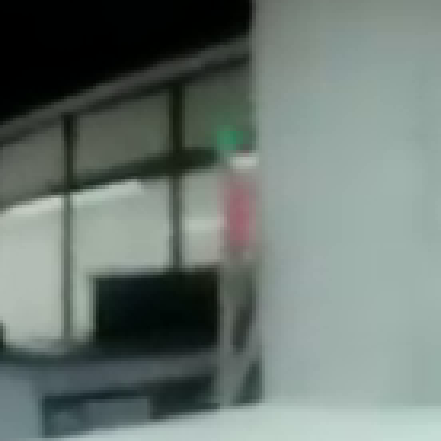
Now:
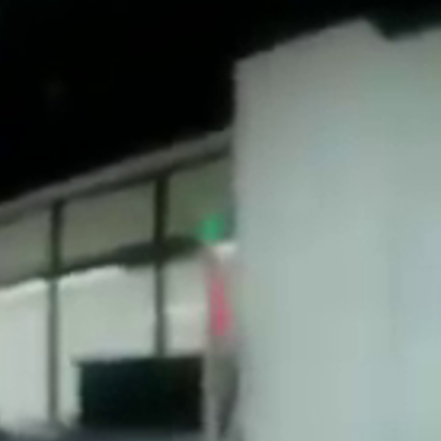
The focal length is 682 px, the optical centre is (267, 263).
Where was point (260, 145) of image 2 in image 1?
[279, 51]
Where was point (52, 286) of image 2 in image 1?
[67, 201]
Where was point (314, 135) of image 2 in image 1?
[337, 41]
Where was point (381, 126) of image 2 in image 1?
[407, 32]
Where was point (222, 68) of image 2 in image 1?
out of view
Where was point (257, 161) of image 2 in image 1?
[276, 68]
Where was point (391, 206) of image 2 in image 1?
[417, 114]
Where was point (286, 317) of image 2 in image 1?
[306, 229]
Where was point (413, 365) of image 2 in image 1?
[439, 281]
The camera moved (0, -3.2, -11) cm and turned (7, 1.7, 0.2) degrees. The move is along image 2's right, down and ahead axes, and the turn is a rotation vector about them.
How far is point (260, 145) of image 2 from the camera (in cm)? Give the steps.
In image 1: (279, 51)
Lens distortion: too large to triangulate
Depth ≈ 319.8 cm
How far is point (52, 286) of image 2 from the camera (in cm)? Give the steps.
In image 1: (67, 201)
Lens distortion: too large to triangulate
Depth ≈ 455.1 cm
